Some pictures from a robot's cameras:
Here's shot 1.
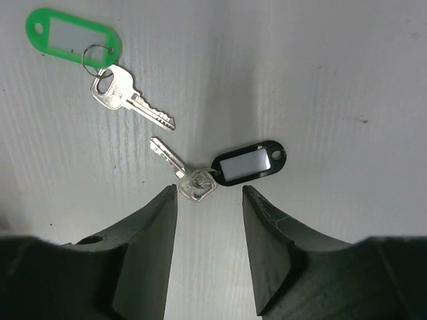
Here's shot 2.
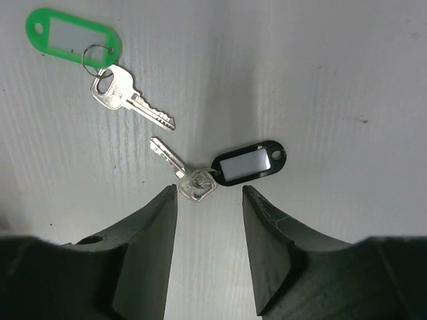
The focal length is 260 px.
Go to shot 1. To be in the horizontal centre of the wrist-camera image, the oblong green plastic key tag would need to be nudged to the right.
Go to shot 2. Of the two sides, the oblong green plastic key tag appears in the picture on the left.
